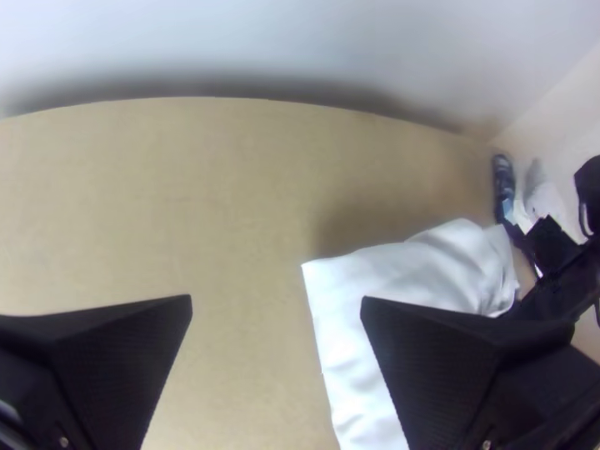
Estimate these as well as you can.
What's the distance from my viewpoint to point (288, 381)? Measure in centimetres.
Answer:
22.3
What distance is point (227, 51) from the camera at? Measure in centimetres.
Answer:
42.6
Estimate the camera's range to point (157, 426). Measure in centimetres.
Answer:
16.6
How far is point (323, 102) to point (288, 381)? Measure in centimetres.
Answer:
57.6
